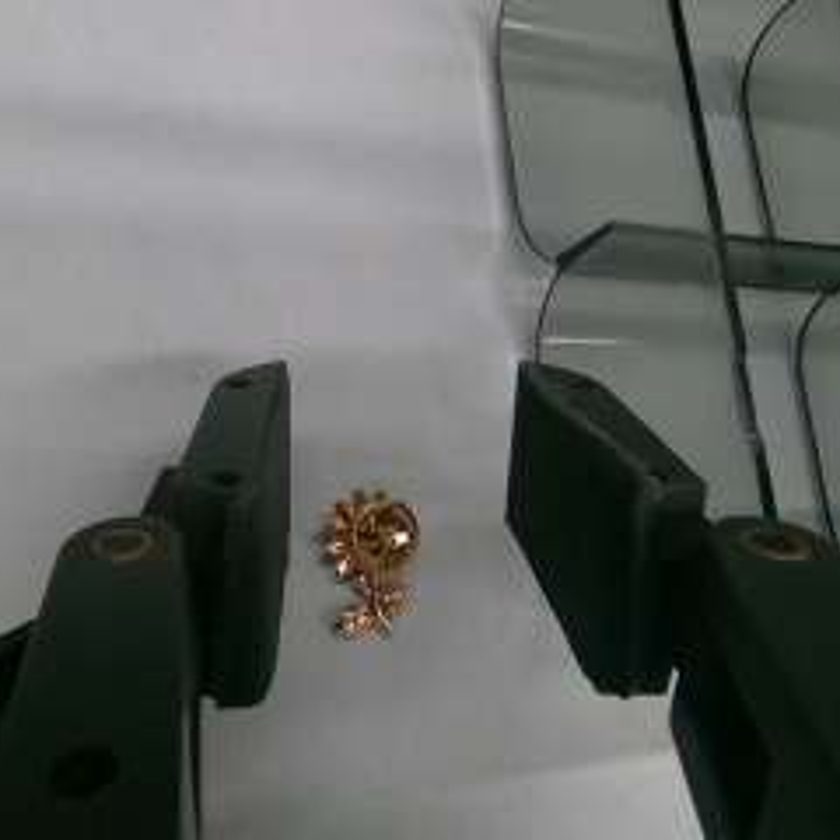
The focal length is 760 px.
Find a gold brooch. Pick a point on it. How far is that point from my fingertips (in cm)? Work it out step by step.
Where the fingertips would meet: pixel (414, 470), depth ≈ 11.4 cm
Gold brooch: pixel (369, 561), depth ≈ 11.5 cm
Forward = object depth - fingertip depth = 11.5 - 11.4 = 0.1 cm
Right of the fingertips ≈ -0.7 cm
Down from the fingertips ≈ 1.4 cm
Straight-line distance = √(forward² + right² + down²) = √(0.1² + (-0.7)² + 1.4²) = 1.6 cm
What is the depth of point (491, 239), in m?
0.138
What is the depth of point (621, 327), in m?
0.125
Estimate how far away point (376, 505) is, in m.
0.115
